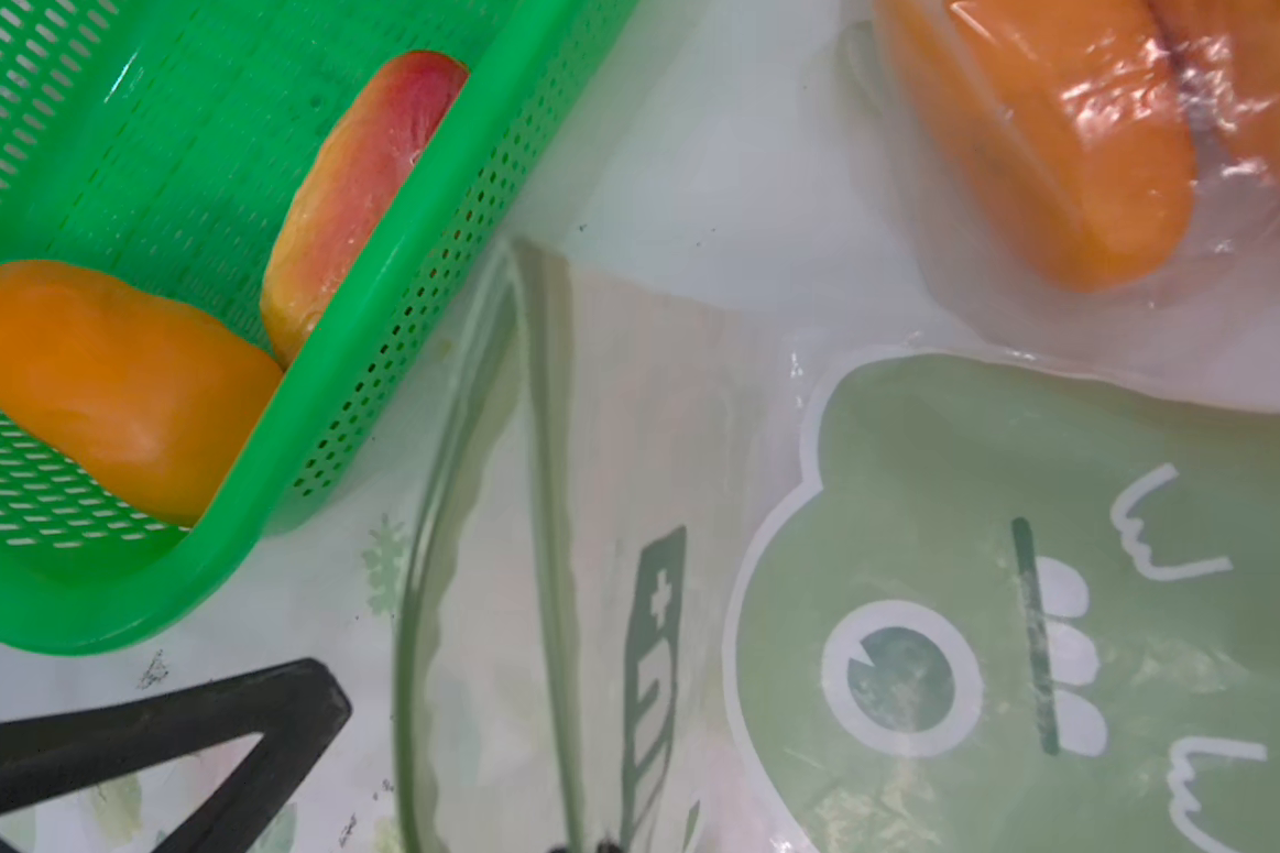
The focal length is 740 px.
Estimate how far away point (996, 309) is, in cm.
24.9
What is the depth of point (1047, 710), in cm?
21.8
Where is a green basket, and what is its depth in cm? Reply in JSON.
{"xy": [76, 9], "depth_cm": 30.7}
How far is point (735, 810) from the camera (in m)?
0.232
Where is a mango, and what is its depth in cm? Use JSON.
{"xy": [376, 142], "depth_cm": 24.9}
